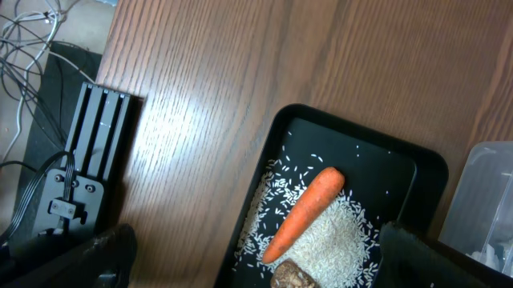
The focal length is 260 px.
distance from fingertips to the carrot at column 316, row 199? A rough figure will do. approximately 0.20m
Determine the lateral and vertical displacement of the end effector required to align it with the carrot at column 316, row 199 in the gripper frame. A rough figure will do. 0.06m right, 0.10m down
